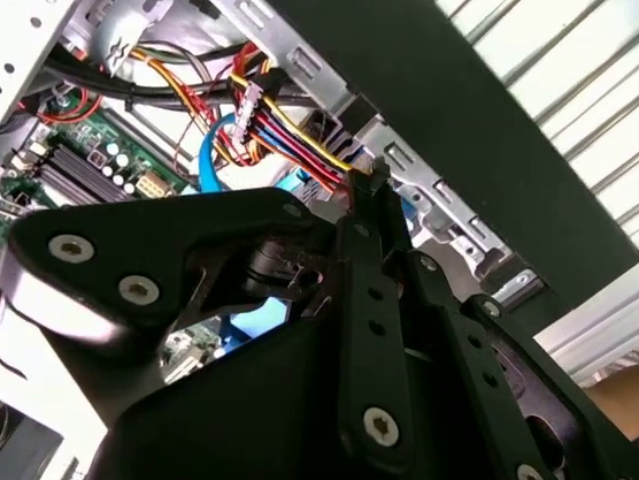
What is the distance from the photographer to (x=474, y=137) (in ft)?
0.517

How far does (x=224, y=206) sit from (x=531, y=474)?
7.7 centimetres

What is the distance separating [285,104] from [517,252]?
0.479ft

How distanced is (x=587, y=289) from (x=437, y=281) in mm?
105

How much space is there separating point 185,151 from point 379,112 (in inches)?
8.52

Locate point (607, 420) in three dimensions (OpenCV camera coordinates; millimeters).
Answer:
(61, 38, 93)

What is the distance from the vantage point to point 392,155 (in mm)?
166

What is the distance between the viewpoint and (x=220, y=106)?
27.1cm

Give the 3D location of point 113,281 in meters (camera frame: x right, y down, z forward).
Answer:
(-0.032, 0.006, 0.071)

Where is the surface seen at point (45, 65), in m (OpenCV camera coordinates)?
(-0.132, -0.084, 0.221)

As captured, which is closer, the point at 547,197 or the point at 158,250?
the point at 158,250

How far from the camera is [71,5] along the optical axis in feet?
0.495

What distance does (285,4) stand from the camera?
0.139 m

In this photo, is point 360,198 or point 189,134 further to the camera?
point 189,134

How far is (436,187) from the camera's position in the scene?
0.172 m

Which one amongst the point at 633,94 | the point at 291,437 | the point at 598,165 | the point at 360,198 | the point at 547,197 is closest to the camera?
the point at 291,437

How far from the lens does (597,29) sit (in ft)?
0.966

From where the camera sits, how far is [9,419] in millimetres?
370

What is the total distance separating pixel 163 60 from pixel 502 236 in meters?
0.236

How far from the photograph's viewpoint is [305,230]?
113 mm

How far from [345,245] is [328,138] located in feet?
0.621

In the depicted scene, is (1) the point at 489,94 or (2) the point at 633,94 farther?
(2) the point at 633,94

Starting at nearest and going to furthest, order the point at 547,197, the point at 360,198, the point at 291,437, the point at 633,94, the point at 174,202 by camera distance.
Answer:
the point at 291,437 → the point at 174,202 → the point at 360,198 → the point at 547,197 → the point at 633,94
